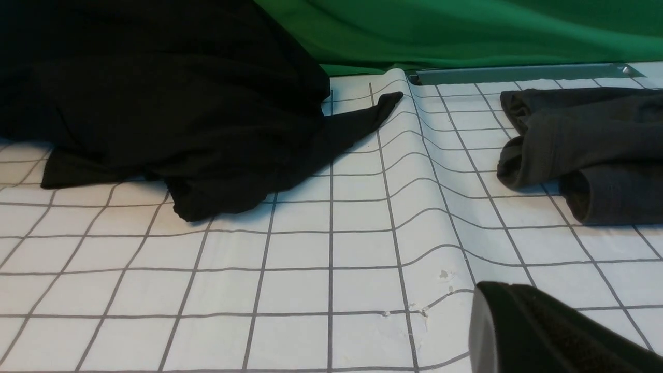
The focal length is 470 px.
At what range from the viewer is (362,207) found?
37.9 cm

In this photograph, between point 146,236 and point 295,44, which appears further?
point 295,44

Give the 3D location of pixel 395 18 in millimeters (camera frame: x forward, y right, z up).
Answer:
(588, 78, 217)

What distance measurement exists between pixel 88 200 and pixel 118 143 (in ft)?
0.214

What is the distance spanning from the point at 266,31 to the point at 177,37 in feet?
0.273

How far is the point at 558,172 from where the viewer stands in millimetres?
363

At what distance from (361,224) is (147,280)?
0.518ft

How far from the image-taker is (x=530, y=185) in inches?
15.08

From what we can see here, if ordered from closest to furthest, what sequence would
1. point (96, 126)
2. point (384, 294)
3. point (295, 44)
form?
point (384, 294)
point (96, 126)
point (295, 44)

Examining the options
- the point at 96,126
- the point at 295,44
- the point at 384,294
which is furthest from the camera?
the point at 295,44

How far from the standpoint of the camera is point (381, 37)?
604 millimetres

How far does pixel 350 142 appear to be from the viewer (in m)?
0.459

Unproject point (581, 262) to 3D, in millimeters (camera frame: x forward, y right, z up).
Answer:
(321, 170, -48)

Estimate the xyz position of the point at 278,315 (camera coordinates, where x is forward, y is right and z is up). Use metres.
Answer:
(0.292, -0.034, -0.077)

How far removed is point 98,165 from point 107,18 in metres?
0.131

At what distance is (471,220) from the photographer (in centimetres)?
35.6

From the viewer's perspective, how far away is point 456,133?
479mm

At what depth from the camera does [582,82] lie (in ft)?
1.865

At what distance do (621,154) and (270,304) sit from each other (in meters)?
0.273

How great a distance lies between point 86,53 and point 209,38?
4.17 inches

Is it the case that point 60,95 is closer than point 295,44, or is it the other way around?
point 60,95

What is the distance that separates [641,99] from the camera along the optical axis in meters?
0.410
